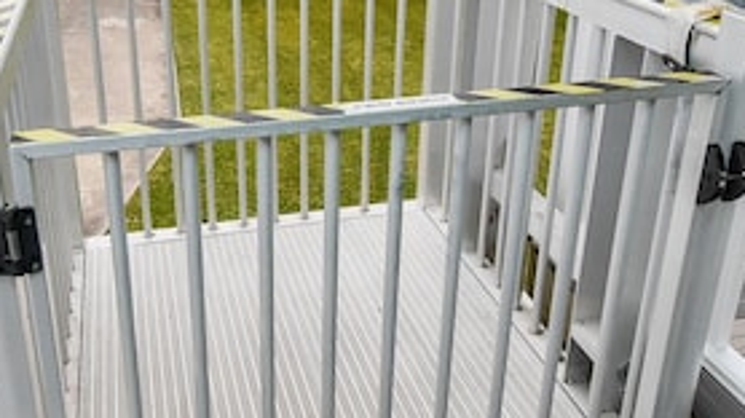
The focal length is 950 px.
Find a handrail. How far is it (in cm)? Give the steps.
Pixel: (355, 113)
Edges: (12, 146), (724, 81)
Apparent size = √((724 - 12)² + (146 - 81)²) = 715 px
True size ≈ 109.8 cm
Depth = focal length × true size / apparent size = 950 × 109.8 / 715 = 145.9 cm
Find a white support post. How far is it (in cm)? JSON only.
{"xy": [4, 357], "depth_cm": 148.6}
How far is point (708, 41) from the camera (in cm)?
166.5
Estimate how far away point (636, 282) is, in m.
1.978
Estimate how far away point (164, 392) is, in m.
2.176
